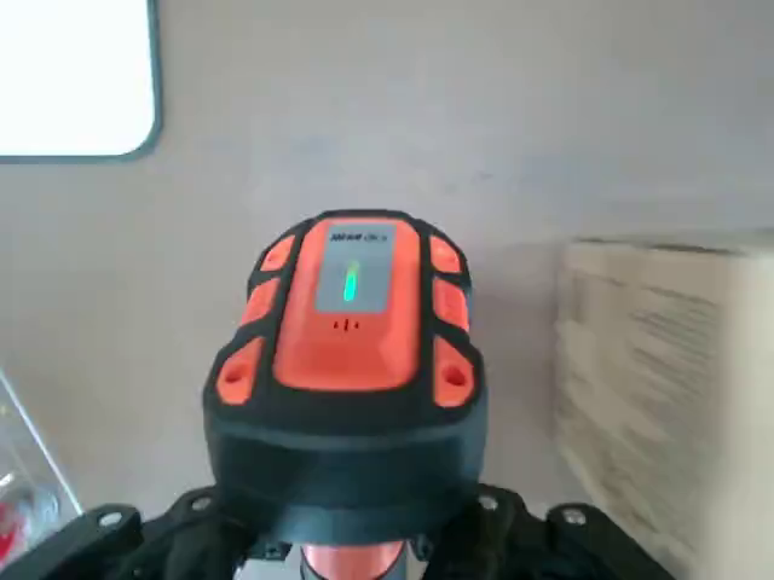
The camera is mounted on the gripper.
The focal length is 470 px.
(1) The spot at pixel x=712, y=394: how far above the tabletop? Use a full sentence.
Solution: The spot at pixel x=712, y=394 is 211 mm above the tabletop.
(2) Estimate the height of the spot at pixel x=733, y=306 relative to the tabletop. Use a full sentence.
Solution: The spot at pixel x=733, y=306 is 219 mm above the tabletop.
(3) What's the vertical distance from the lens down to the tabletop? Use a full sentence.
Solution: The camera is 421 mm above the tabletop.
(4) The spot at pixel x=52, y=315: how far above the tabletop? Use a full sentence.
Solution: Measured up from the tabletop, the spot at pixel x=52, y=315 is at 0 mm.
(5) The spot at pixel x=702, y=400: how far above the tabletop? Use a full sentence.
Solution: Relative to the tabletop, the height of the spot at pixel x=702, y=400 is 206 mm.
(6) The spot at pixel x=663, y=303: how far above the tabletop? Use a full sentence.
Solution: Relative to the tabletop, the height of the spot at pixel x=663, y=303 is 166 mm.
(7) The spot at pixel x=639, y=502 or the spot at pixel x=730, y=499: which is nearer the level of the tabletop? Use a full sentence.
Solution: Of the spot at pixel x=639, y=502 and the spot at pixel x=730, y=499, the spot at pixel x=639, y=502 is lower.
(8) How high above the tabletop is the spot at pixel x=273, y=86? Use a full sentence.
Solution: The spot at pixel x=273, y=86 is 0 mm above the tabletop.
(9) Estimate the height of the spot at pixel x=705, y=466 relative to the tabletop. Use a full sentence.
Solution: Relative to the tabletop, the height of the spot at pixel x=705, y=466 is 212 mm.
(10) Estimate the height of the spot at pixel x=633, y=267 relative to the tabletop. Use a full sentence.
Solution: Relative to the tabletop, the height of the spot at pixel x=633, y=267 is 129 mm.
